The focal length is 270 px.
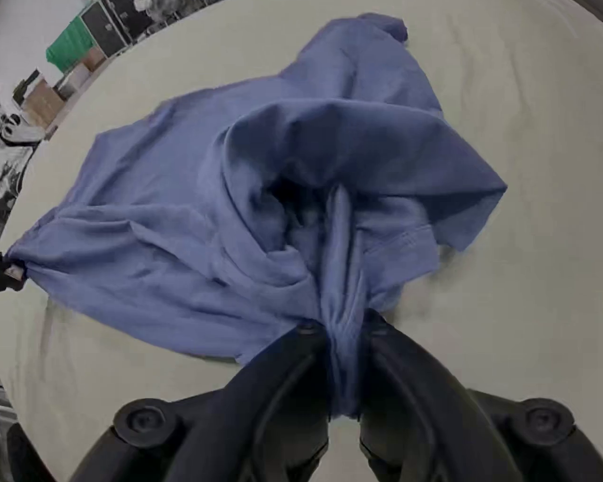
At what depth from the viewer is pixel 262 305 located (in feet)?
0.467

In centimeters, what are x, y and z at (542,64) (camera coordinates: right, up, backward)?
(29.8, 21.3, -18.7)

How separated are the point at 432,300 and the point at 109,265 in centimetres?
25.5

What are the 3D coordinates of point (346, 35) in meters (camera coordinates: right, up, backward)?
(0.045, 0.236, -0.245)

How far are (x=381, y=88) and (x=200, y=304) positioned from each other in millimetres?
229

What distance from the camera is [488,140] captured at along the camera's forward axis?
0.182 metres

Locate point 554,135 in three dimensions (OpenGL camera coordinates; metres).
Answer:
(0.232, 0.090, -0.158)

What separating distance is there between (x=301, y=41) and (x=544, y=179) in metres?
0.392

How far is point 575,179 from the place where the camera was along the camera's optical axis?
138 millimetres

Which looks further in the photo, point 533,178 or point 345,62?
point 345,62

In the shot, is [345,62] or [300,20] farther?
[300,20]

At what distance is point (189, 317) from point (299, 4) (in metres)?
0.659

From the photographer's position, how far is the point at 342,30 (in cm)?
24.8

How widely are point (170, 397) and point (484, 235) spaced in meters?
0.271

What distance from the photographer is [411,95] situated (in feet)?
0.660

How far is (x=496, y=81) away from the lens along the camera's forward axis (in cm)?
20.1

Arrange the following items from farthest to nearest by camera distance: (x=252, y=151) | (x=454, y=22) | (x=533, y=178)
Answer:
1. (x=454, y=22)
2. (x=533, y=178)
3. (x=252, y=151)

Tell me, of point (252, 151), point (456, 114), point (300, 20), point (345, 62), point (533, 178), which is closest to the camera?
point (252, 151)

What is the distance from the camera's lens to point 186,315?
0.532 ft

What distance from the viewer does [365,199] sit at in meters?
0.170

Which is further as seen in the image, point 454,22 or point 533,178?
point 454,22

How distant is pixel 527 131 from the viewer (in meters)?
0.170

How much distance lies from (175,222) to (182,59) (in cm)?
54.5
